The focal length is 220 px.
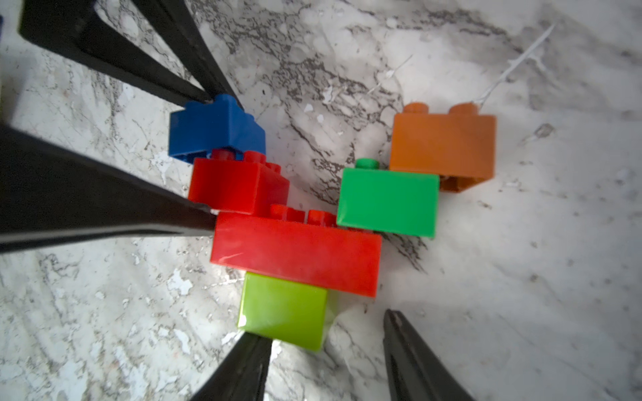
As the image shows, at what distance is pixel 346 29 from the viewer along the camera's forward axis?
0.12 m

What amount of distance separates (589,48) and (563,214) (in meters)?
0.07

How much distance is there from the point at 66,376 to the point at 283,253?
17.2 centimetres

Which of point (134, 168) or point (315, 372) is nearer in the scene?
point (315, 372)

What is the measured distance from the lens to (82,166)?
0.05 metres

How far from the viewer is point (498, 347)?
0.09m

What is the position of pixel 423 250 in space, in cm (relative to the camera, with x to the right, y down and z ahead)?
(4.5, 2.1, 10.0)

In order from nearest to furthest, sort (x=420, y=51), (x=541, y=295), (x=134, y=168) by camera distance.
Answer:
(x=541, y=295), (x=420, y=51), (x=134, y=168)

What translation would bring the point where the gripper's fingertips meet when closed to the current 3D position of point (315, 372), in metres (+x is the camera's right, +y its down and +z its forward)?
(-0.004, 0.024, 0.008)

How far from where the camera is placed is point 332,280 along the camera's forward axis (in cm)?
7.4

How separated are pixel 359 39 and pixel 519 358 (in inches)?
5.95

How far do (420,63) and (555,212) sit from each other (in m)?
0.08

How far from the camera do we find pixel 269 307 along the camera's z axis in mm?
78

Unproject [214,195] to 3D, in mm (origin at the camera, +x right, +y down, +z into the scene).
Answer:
(-41, -1, 85)

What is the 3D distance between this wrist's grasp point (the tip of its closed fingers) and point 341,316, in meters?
0.01

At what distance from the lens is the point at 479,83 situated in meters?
0.10

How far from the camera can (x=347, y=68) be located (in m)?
0.12

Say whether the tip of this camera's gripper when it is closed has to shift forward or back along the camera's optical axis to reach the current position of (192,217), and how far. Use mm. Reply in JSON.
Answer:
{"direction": "back", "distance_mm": 18}

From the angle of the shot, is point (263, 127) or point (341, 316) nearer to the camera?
point (341, 316)

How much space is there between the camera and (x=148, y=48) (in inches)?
6.00

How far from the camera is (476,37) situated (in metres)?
0.10

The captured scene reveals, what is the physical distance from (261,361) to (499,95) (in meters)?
0.15

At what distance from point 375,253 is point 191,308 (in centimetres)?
10.8

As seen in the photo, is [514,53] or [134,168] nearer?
[514,53]

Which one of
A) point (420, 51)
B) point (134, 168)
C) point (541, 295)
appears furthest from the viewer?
point (134, 168)

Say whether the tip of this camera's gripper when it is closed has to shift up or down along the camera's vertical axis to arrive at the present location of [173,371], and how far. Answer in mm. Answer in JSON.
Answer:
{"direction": "down", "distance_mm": 35}

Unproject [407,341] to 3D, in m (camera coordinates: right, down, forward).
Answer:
(0.029, 0.045, 0.077)
